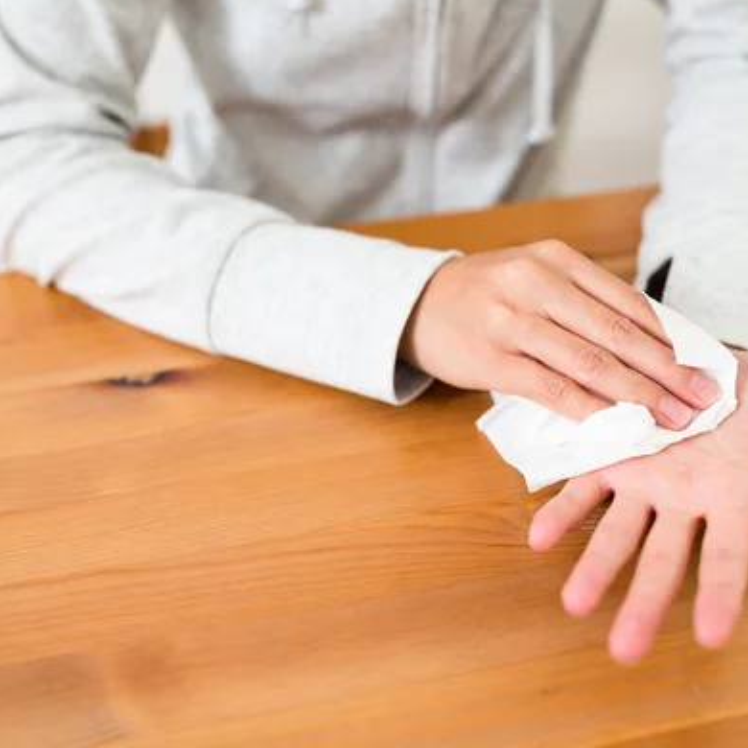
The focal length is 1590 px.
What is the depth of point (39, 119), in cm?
104.3
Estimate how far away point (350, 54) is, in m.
1.205
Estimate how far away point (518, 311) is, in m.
0.924
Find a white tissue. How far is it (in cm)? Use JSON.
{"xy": [607, 426], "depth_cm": 87.8}
